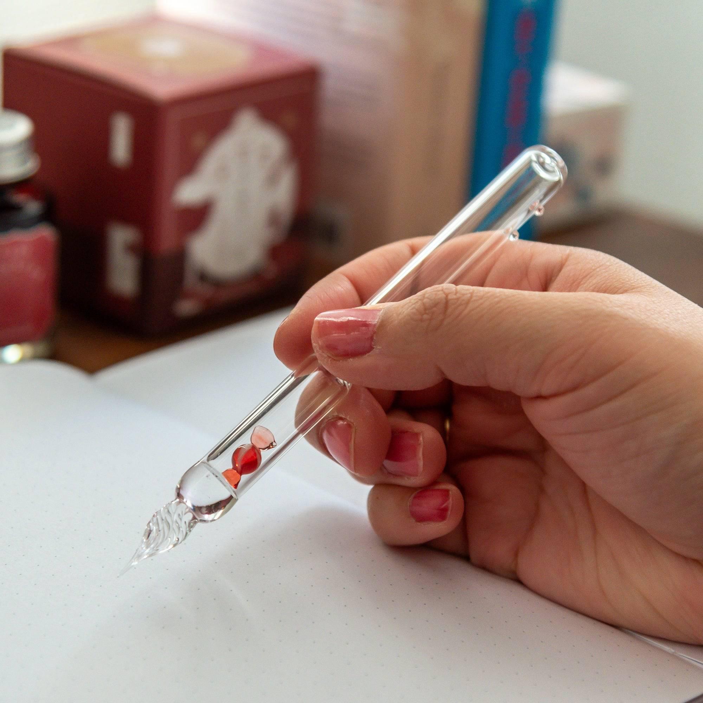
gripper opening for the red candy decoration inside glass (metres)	0.006
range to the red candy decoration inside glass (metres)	0.300
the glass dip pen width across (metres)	0.010
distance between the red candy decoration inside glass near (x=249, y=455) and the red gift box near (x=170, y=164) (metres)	0.119
